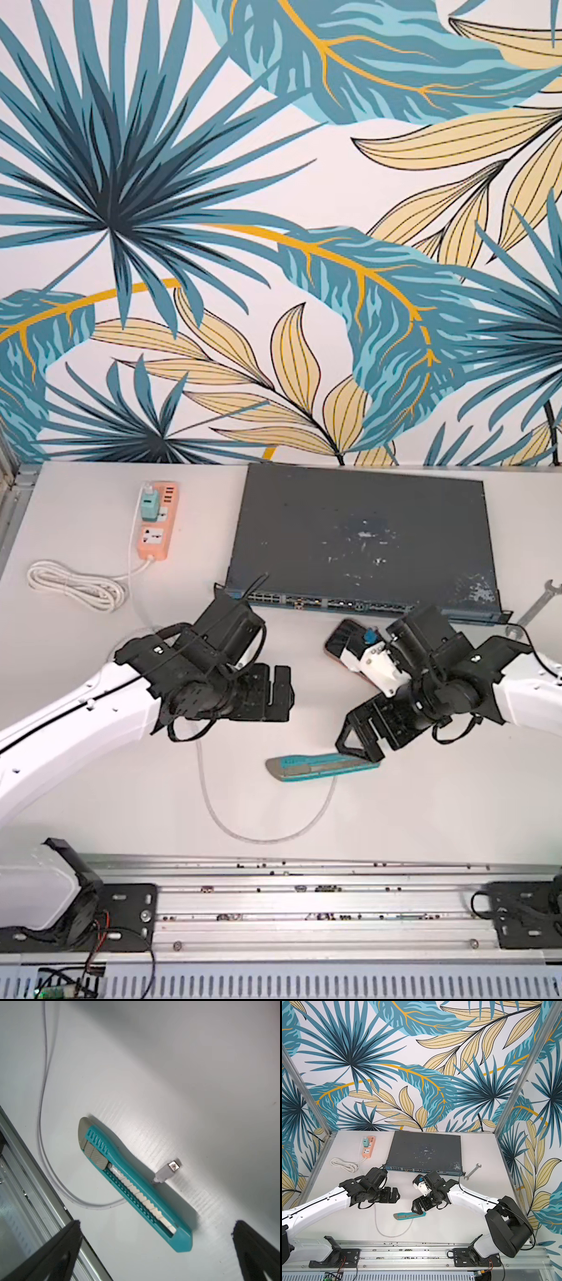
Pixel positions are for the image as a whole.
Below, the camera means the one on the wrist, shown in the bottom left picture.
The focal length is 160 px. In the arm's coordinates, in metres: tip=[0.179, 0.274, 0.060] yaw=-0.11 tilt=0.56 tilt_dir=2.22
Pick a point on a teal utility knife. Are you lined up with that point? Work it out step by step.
Teal utility knife: at (134, 1185)
Going straight down, the gripper lands at: (180, 1194)
Error right in the image ≈ -0.041 m
Error up in the image ≈ 0.007 m
Image right, in the arm's axes = (cos(yaw), sin(yaw)) = (cos(-0.11), sin(-0.11)) = (0.994, -0.110)
Image up, in the arm's axes = (-sin(yaw), cos(yaw)) = (0.110, 0.994)
Move = error right · image right + error up · image up = -0.041 · (0.994, -0.110) + 0.007 · (0.110, 0.994) = (-0.040, 0.011) m
New position = tip + move = (0.179, 0.274) + (-0.040, 0.011) = (0.139, 0.285) m
Distance to move = √((-0.040)² + 0.011²) = 0.041 m
Lined up (within 0.02 m)? 0.041 ≥ 0.02, so no
